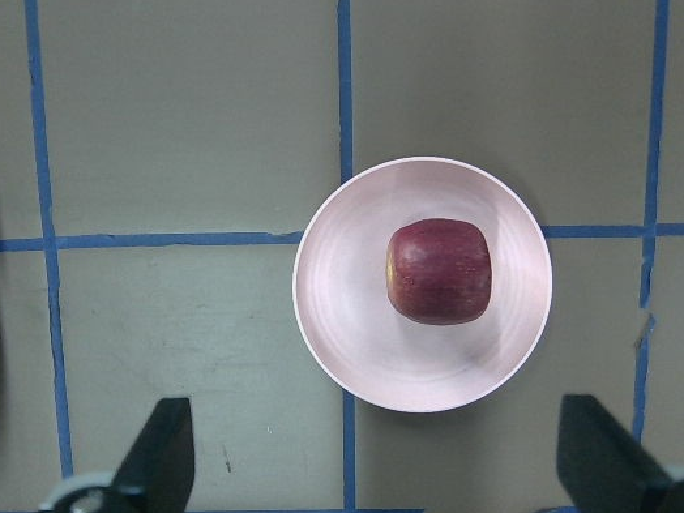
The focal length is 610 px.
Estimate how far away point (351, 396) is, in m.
0.507
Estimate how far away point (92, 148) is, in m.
0.482
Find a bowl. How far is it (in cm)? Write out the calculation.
Pixel: (405, 364)
Opposite edges: (293, 284), (551, 284)
Size in the image = 551 − 293 = 258 px
Actual size ≈ 19.7 cm
Depth = focal length × actual size ÷ size in the image = 610 × 19.7 ÷ 258 = 46.6 cm
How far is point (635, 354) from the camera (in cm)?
49.7
